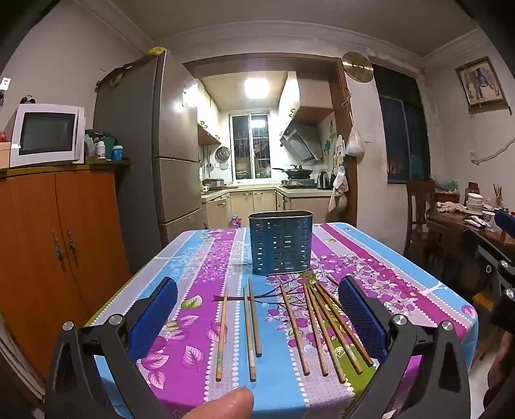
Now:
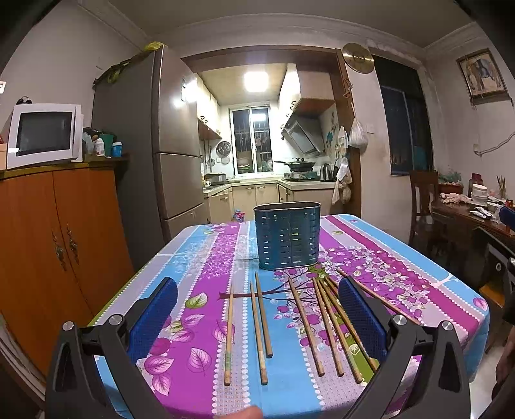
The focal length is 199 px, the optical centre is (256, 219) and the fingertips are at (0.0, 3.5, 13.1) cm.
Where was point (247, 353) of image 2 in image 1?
[238, 352]
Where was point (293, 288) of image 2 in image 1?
[284, 293]
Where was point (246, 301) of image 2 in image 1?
[239, 304]
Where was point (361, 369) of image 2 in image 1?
[345, 370]
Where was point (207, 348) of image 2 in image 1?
[201, 347]
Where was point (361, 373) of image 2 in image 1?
[345, 374]
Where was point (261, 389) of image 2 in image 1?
[250, 385]
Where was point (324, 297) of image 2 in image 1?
[314, 302]
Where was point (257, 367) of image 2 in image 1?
[247, 364]
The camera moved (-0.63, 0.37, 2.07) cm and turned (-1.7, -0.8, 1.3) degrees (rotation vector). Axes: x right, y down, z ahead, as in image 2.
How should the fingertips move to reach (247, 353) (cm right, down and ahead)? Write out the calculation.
Same point in image 1: (238, 352)
Lens distortion: too large to triangulate
Depth ≈ 22.2 cm
Right of the camera ≈ -1.2 cm
Down from the camera ≈ 17.9 cm
From the fingertips = (right, down, depth) − fingertips = (-1.2, 17.9, 22.2) − (0.0, 3.5, 13.1) = (-1.2, 14.4, 9.1) cm
If I closed now, would that point be between the fingertips? no
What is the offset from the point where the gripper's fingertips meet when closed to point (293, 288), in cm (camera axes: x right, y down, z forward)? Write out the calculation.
Same point in image 1: (284, 293)
Lens distortion: small
Corrected for the turn = (284, 293) rotated by (1.7, 0.8, -1.3) degrees = (288, 286)
Shift in x = 288 − 293 = -5 px, too small to triangulate
Depth ≈ 36.0 cm
Right of the camera ≈ 7.0 cm
Down from the camera ≈ 13.3 cm
From the fingertips = (right, down, depth) − fingertips = (7.0, 13.3, 36.0) − (0.0, 3.5, 13.1) = (7.0, 9.8, 22.9) cm
If I closed now, would that point be between the fingertips? no
